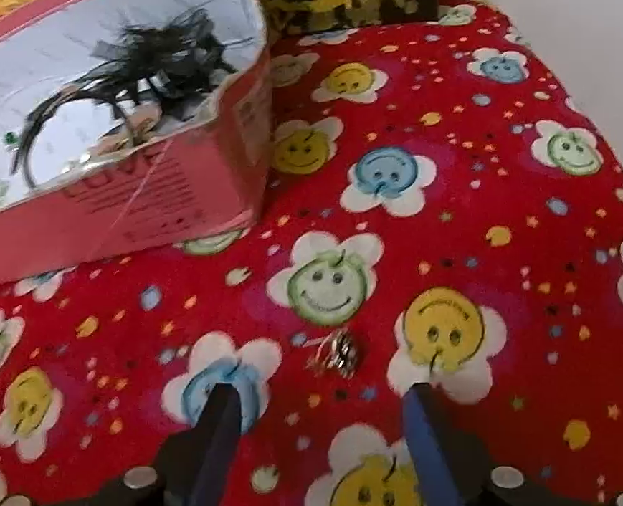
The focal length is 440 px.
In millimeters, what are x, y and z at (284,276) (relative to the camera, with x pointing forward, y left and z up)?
(155, 9, -8)

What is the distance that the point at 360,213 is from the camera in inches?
6.54

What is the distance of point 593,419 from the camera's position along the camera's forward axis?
0.344ft

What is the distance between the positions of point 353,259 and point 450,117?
0.297 ft

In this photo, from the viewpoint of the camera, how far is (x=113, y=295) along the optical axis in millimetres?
165

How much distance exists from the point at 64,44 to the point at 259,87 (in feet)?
0.602

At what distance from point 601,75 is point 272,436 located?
1.373ft

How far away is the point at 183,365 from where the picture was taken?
0.142 meters

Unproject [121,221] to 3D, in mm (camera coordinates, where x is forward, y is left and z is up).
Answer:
(158, 73, 13)

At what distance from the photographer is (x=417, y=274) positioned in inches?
5.72

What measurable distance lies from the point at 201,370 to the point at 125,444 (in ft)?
0.124

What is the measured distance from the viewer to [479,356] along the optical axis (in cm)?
12.5

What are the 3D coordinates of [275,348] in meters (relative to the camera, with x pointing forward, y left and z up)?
(0.140, 0.012, -0.031)

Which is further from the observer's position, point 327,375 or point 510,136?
point 510,136

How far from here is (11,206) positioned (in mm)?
139

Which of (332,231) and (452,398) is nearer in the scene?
(452,398)

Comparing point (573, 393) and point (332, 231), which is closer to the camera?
point (573, 393)

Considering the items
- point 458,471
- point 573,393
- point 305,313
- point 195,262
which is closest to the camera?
point 458,471

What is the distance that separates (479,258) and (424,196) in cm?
3.5

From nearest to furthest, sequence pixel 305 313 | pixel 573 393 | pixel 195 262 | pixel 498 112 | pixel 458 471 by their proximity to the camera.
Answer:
pixel 458 471
pixel 573 393
pixel 305 313
pixel 195 262
pixel 498 112

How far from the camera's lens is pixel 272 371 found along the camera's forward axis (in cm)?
13.6

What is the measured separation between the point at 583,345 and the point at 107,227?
0.175 metres

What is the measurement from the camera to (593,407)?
0.107 m
